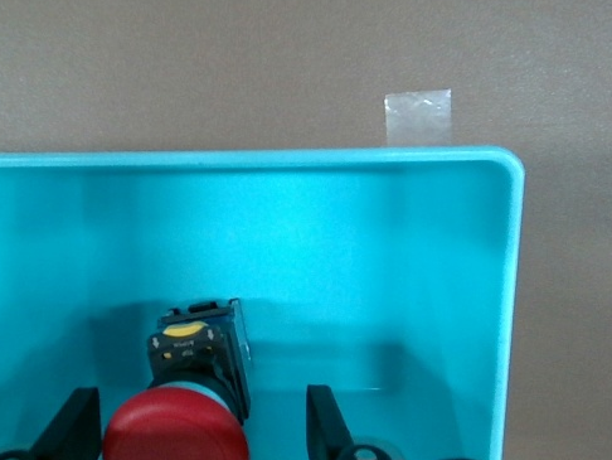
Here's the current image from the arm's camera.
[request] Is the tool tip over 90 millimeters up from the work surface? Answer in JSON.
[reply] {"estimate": false}
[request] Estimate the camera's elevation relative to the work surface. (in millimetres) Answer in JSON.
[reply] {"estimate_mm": 189}
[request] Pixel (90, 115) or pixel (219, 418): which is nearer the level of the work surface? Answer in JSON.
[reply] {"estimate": "pixel (90, 115)"}
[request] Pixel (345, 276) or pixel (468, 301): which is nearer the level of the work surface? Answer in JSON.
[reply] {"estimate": "pixel (345, 276)"}
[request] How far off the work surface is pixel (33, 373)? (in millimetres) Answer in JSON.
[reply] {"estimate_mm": 46}
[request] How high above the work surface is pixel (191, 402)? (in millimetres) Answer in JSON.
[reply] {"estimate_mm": 80}
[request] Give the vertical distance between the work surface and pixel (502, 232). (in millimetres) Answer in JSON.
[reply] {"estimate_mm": 69}
